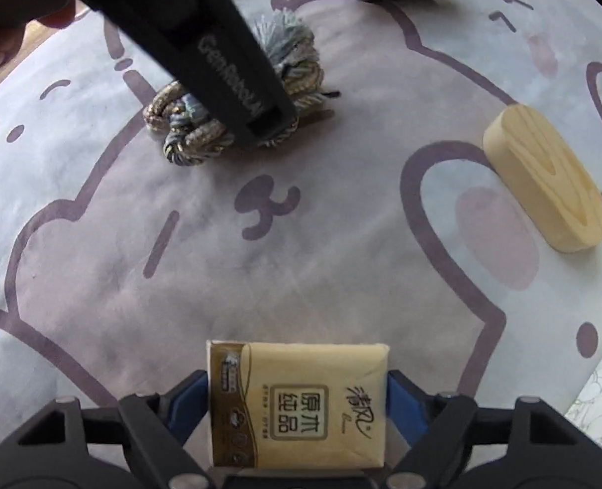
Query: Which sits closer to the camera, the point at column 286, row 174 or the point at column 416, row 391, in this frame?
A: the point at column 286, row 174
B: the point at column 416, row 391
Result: B
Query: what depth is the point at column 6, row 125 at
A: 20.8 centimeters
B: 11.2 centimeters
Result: A
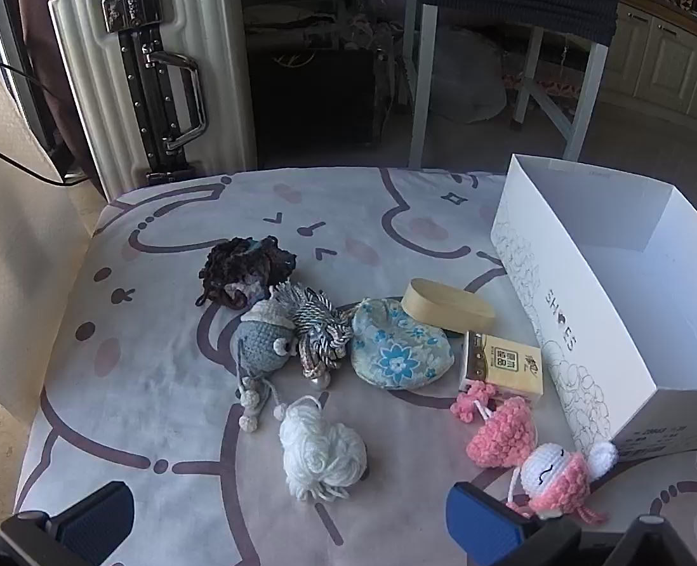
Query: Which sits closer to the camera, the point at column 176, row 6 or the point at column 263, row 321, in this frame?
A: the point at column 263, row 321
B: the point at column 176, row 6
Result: A
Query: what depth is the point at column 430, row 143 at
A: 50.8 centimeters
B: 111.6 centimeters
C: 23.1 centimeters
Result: B
